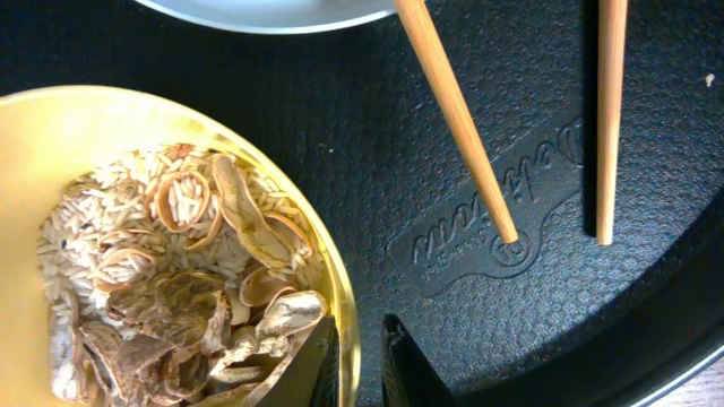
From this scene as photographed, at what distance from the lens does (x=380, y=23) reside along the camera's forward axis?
0.120 m

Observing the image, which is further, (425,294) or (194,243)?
(425,294)

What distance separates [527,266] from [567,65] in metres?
0.070

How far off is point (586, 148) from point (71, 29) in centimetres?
18.0

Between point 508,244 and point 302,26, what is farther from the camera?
point 508,244

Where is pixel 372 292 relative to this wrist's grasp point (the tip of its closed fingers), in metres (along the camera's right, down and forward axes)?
(0.004, -0.001, 0.041)

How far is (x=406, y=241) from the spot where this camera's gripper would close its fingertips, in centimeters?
4.5

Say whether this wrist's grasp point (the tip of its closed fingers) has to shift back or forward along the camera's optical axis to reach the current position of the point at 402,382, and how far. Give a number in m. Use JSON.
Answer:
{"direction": "back", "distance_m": 0.034}

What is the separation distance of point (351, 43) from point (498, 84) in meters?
0.051

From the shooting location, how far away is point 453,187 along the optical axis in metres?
0.129

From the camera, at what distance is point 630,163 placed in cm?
12.6

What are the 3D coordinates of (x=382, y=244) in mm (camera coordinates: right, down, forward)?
(7, 14, 133)

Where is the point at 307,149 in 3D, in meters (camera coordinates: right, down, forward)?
(-0.020, -0.019, 0.128)

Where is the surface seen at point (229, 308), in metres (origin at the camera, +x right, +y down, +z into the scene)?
(-0.041, 0.032, 0.113)

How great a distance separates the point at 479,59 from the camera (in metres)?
0.121

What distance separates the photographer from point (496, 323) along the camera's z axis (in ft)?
0.449

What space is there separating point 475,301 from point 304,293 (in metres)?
0.065

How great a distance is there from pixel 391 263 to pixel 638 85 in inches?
4.05

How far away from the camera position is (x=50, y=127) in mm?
103

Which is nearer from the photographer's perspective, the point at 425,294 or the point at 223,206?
the point at 223,206

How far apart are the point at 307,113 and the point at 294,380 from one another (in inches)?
3.49

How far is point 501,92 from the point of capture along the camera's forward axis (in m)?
0.123

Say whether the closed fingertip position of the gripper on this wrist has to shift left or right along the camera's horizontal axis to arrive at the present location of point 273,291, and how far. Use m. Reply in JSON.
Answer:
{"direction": "left", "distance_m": 0.027}

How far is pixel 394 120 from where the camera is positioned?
126mm

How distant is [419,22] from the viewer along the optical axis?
0.367 ft
